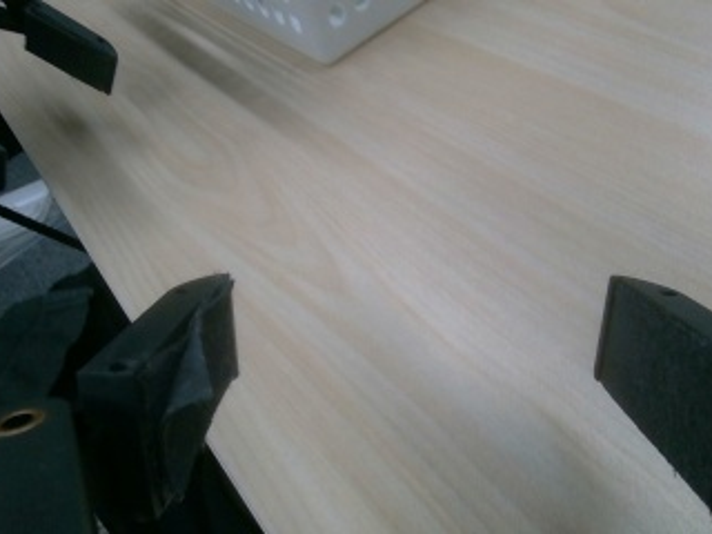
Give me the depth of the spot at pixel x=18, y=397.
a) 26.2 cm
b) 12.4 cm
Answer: a
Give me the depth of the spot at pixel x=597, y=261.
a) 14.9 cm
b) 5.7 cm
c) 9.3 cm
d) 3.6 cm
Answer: a
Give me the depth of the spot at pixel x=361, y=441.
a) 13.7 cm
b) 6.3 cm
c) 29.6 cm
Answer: a
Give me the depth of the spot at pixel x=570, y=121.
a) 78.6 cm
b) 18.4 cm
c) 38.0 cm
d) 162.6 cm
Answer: b
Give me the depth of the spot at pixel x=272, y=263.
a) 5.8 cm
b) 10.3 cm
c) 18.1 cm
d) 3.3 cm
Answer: c
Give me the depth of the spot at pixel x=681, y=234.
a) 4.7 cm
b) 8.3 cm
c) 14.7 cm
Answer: c
